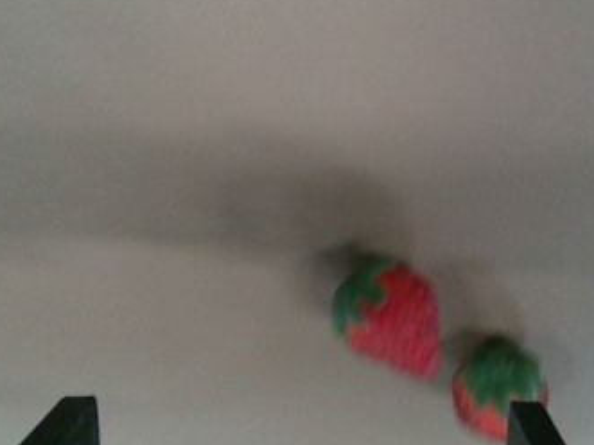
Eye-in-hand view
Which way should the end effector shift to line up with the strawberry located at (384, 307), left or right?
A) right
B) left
A

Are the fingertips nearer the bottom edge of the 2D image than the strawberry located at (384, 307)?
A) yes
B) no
A

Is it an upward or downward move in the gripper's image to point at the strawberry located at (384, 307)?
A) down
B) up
B

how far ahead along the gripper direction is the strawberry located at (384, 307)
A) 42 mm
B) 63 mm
A

